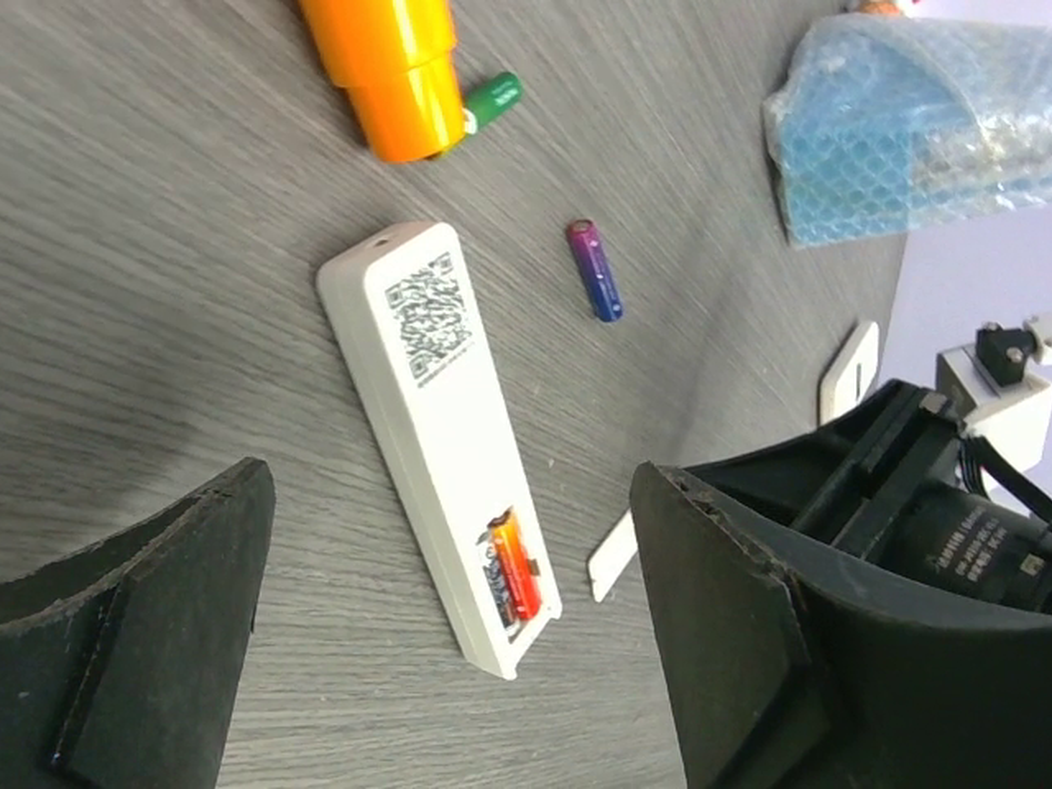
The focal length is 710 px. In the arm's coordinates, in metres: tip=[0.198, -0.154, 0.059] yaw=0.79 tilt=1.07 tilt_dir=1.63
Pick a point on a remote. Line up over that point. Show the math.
Remote: at (421, 380)
Going straight down, the gripper lands at: (303, 446)
Offset right in the image ≈ 0.021 m
Offset up in the image ≈ 0.017 m
Image right, in the arm's axes = (cos(yaw), sin(yaw)) = (cos(0.79), sin(0.79)) = (0.704, 0.710)
Image up, in the arm's axes = (-sin(yaw), cos(yaw)) = (-0.710, 0.704)
Move = offset right · image right + offset up · image up = 0.021 · (0.704, 0.710) + 0.017 · (-0.710, 0.704) = (0.003, 0.027) m
Target = tip + move = (0.198, -0.154) + (0.003, 0.027) = (0.201, -0.127) m
Length of the move = √(0.003² + 0.027²) = 0.027 m
Lined up to begin with (within 0.02 m)? 0.027 ≥ 0.02, so no
